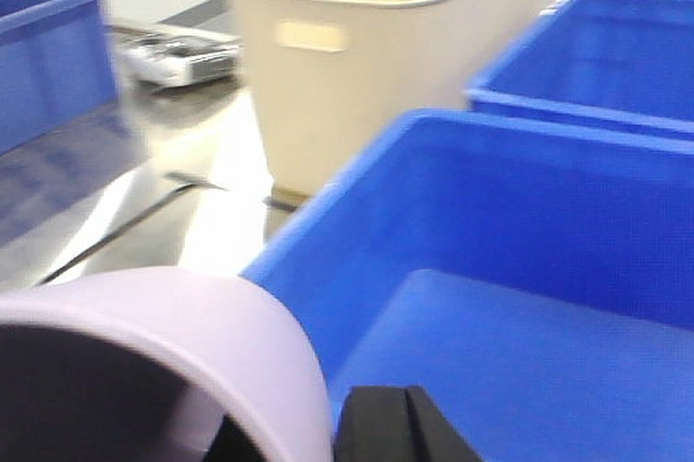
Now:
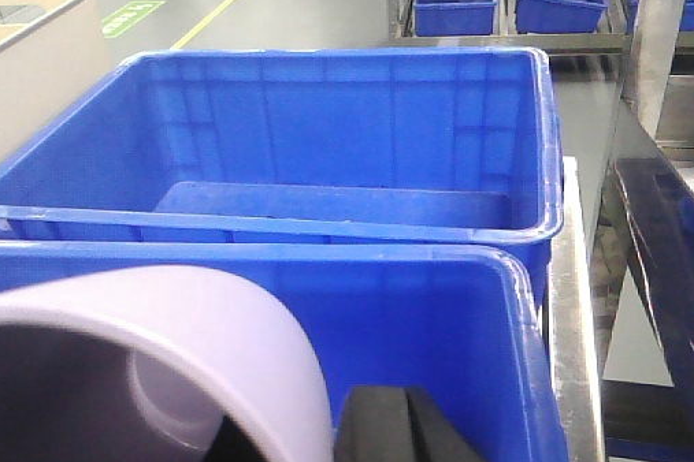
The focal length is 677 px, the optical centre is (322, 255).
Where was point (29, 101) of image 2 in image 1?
[494, 18]
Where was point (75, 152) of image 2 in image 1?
[528, 67]
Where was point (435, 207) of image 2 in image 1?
out of view
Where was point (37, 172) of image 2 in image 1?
[507, 77]
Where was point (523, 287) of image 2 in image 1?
out of view
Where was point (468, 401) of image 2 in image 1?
out of view
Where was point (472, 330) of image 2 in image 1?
out of view
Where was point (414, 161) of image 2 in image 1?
out of view
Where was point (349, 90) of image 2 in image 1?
out of view
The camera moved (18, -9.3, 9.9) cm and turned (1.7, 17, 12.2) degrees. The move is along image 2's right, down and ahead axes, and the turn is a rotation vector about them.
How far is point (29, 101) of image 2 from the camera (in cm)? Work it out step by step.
Same point in image 1: (494, 18)
Lens distortion: small
With the camera's turn undone = (494, 18) rotated by (-1.7, -17, -12.2) degrees = (240, 36)
Parallax in x = 240 - 29 = 211 px
Pixels from centre = 240 - 322 = -82 px
Depth = (focal length * move right - pixels from centre * move ahead) / parallax = (677 * 18 - (-82) * 9.9) / 211 = (12186 - (-811.8)) / 211 = 12997.8 / 211 = 61.6 cm
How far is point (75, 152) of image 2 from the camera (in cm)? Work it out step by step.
Same point in image 1: (528, 67)
Lens distortion: small
With the camera's turn undone = (528, 67) rotated by (-1.7, -17, -12.2) degrees = (282, 78)
Parallax in x = 282 - 75 = 207 px
Pixels from centre = 282 - 322 = -40 px
Depth = (focal length * move right - pixels from centre * move ahead) / parallax = (677 * 18 - (-40) * 9.9) / 207 = (12186 - (-396)) / 207 = 12582 / 207 = 60.8 cm
